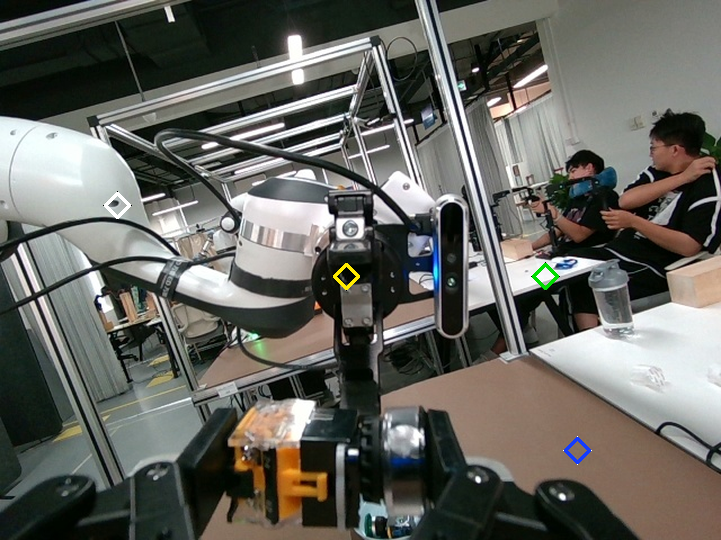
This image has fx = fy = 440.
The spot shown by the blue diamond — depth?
77.9 centimeters
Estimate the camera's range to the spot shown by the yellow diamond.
30.6 centimeters
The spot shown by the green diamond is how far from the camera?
196.0 centimeters
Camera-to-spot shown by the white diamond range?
44.2 centimeters
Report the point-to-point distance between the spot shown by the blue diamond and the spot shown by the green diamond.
129.6 centimeters
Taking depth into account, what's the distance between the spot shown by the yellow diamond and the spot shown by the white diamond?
28.4 centimeters
